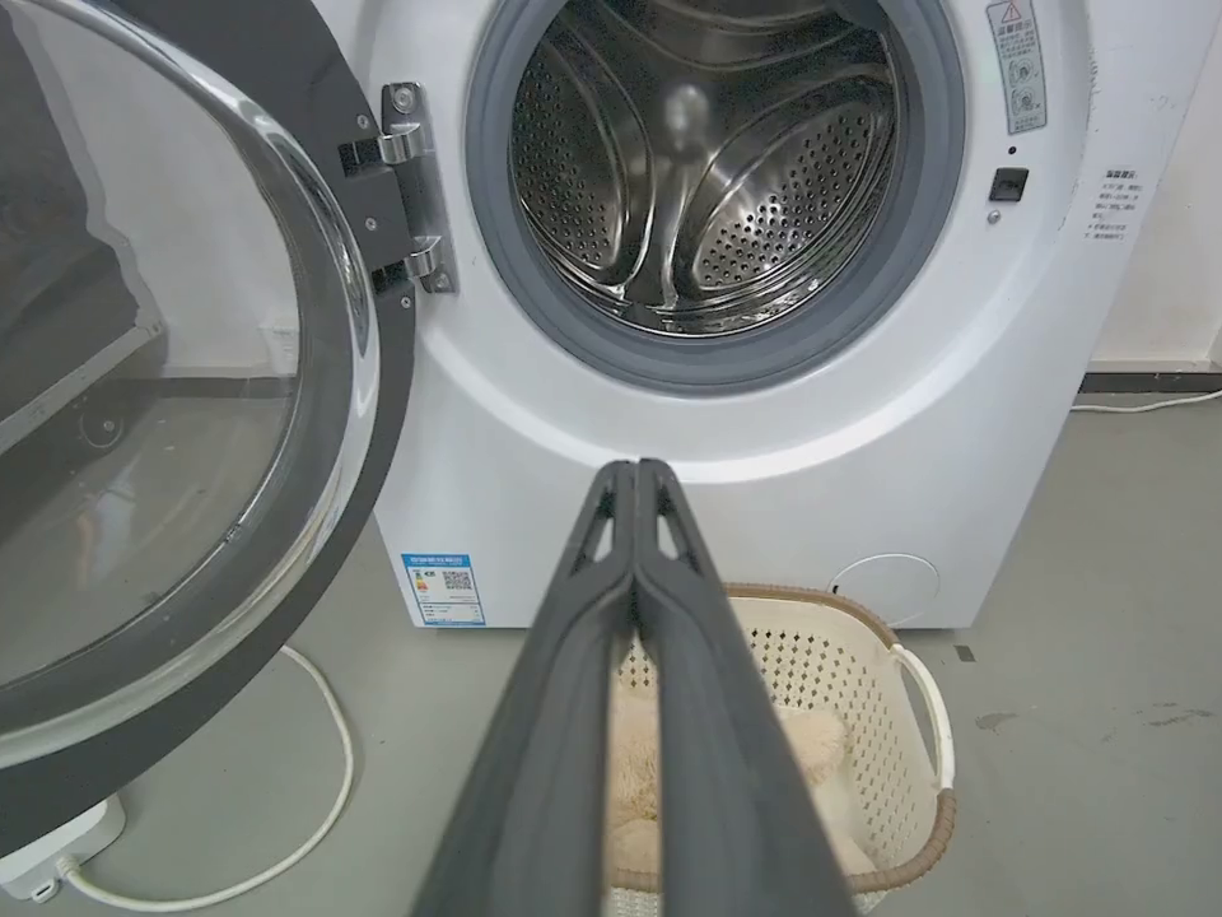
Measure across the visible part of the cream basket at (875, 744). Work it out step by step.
Real span ≈ 22.8 cm
Opposite edges: (811, 591), (928, 870)
Span in pixels = √((928 - 811)² + (870 - 591)²) = 303 px
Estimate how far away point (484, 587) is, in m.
0.643
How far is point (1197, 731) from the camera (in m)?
0.601
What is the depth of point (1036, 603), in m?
0.742
